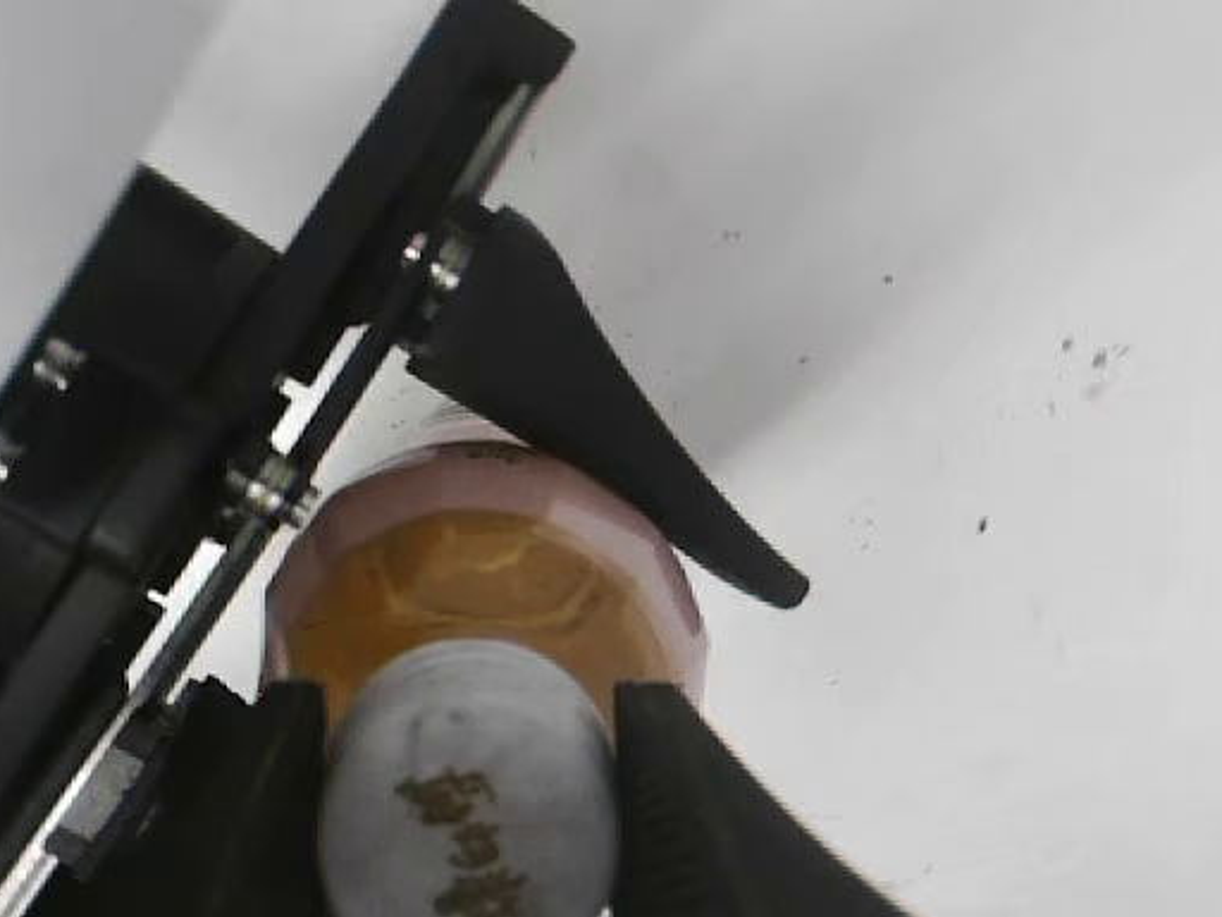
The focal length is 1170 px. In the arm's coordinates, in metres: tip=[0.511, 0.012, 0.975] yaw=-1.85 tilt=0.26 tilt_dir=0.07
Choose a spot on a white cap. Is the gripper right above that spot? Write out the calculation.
White cap: at (473, 837)
Where the gripper would land: (474, 775)
Offset right in the picture ≈ 0.001 m
Offset up in the picture ≈ 0.002 m
Picture right, in the arm's axes = (cos(yaw), sin(yaw)) = (cos(-1.85), sin(-1.85)) = (-0.276, -0.961)
Picture up, in the arm's axes = (-sin(yaw), cos(yaw)) = (0.961, -0.276)
Move = offset right · picture right + offset up · picture up = 0.001 · (-0.276, -0.961) + 0.002 · (0.961, -0.276) = (0.002, -0.002) m
Target = tip + move = (0.511, 0.012) + (0.002, -0.002) = (0.513, 0.010) m
Distance to move = √(0.002² + (-0.002)²) = 0.003 m
Lined up (within 0.02 m)? 0.003 < 0.02, so yes
